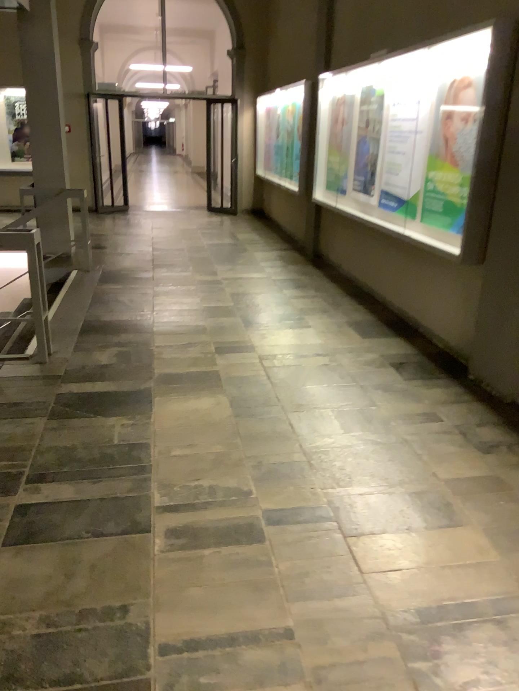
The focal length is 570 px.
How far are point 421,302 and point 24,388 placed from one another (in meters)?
3.09

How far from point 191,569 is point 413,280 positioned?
3340mm

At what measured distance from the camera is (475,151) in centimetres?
370

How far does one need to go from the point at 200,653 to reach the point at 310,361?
8.21 ft

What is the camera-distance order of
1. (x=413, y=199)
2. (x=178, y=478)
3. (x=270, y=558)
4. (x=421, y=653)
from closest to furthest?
1. (x=421, y=653)
2. (x=270, y=558)
3. (x=178, y=478)
4. (x=413, y=199)

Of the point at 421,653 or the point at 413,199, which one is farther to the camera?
the point at 413,199

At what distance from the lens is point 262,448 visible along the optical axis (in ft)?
9.70

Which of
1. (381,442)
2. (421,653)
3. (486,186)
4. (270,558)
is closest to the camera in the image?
(421,653)

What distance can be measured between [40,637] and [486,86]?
12.2 ft

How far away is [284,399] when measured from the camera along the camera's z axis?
11.5ft

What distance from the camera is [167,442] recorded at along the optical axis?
9.77ft

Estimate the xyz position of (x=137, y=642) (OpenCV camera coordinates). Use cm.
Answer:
(-38, 95, 178)

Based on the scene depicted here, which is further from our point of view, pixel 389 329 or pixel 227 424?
pixel 389 329

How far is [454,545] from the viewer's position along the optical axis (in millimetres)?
2285

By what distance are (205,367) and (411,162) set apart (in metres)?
2.45

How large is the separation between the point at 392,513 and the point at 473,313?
76.0 inches

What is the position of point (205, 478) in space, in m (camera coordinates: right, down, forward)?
(-0.25, 0.66, 2.69)

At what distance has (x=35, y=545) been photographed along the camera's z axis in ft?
7.25

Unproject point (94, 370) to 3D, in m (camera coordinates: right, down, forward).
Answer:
(-1.10, 0.21, 3.83)

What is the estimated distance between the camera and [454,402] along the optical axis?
3551mm

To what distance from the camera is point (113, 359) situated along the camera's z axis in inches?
158

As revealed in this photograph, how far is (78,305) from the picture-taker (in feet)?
16.1
